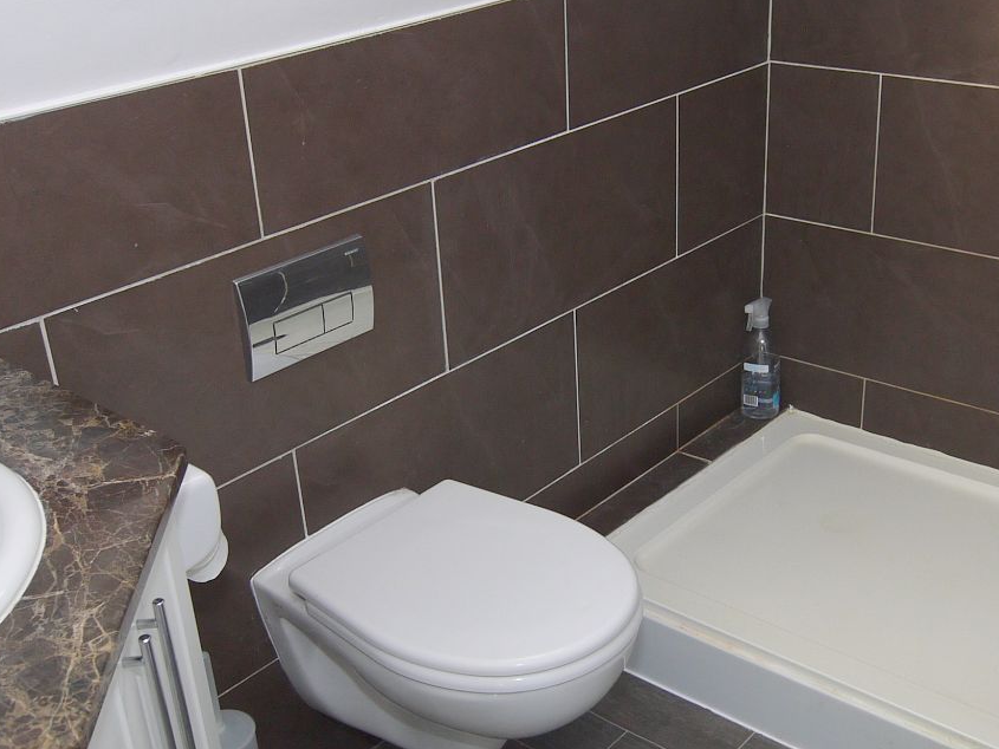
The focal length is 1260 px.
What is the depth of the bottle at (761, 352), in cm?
259.8
